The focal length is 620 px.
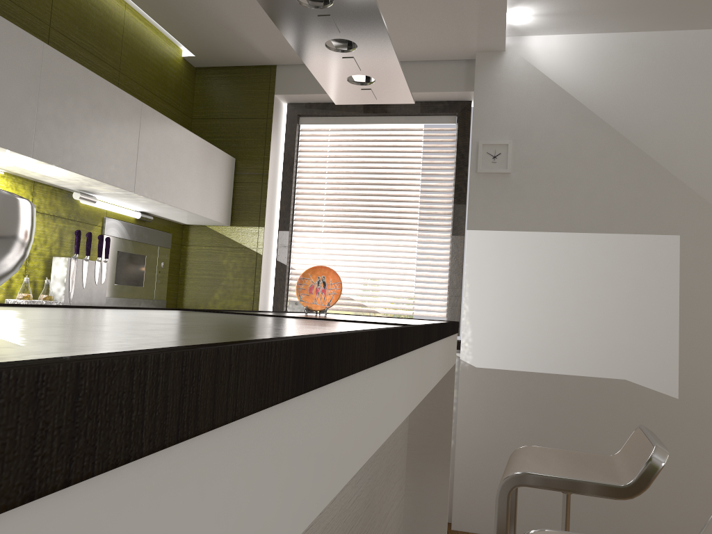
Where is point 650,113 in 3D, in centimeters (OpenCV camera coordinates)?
(157, -82, 329)

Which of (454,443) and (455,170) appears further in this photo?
(455,170)

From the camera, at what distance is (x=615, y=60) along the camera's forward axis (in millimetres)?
3353

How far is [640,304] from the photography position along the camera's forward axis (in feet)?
10.6

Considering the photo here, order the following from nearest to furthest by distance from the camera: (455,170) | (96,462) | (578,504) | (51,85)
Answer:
(96,462), (51,85), (578,504), (455,170)

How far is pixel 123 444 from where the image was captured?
298 mm

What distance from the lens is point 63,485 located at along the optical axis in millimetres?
258

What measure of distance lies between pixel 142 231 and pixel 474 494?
92.4 inches

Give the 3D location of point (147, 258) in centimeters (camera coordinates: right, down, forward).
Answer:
(-121, -5, 356)

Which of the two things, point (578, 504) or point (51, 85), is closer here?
point (51, 85)

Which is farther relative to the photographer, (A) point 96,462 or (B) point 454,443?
(B) point 454,443

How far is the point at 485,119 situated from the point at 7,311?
3.05 metres

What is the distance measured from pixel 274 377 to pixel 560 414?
308cm

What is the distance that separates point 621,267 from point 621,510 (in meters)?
1.25

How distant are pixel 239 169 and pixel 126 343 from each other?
3.60 metres

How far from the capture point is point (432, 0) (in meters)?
2.97

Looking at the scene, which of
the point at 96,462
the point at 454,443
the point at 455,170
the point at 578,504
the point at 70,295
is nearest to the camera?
the point at 96,462

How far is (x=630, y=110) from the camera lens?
131 inches

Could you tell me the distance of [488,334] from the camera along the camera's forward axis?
133 inches

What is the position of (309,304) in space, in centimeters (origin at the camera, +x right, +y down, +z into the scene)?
(-18, 15, 237)

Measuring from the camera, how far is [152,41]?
3534 millimetres

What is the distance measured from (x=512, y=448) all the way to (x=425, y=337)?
2.05m

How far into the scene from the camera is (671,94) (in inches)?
129
